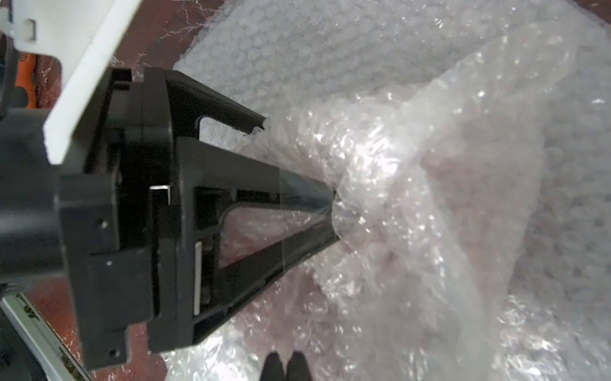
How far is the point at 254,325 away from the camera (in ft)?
0.450

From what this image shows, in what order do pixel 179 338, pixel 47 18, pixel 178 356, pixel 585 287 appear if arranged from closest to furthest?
pixel 47 18
pixel 179 338
pixel 178 356
pixel 585 287

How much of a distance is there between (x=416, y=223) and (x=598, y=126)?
121 mm

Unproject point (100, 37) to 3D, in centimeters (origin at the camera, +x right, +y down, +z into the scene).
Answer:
(-5.4, -3.8, 9.0)

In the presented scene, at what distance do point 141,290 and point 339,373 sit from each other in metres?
0.073

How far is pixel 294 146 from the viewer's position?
13.0 cm

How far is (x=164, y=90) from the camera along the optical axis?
135 mm

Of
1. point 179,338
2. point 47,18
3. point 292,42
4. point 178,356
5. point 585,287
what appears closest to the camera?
point 47,18

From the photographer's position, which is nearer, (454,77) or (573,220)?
(454,77)

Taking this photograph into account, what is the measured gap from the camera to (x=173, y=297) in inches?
4.23

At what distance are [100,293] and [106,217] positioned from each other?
0.024 meters

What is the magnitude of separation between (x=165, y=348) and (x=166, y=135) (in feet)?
0.212

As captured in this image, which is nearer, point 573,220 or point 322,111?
point 322,111

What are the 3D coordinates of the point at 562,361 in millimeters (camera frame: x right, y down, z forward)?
(113, 70, 171)

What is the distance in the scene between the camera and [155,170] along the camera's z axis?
112mm

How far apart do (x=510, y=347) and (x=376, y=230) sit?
10.8 centimetres

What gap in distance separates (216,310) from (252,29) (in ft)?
0.641

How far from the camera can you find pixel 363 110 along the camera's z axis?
11.6 centimetres

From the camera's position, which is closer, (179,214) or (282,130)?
(179,214)

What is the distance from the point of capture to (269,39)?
24.9cm

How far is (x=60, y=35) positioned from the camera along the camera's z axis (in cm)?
9.9

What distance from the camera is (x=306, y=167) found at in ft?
0.427

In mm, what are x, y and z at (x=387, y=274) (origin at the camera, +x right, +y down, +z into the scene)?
(26, 25, 121)
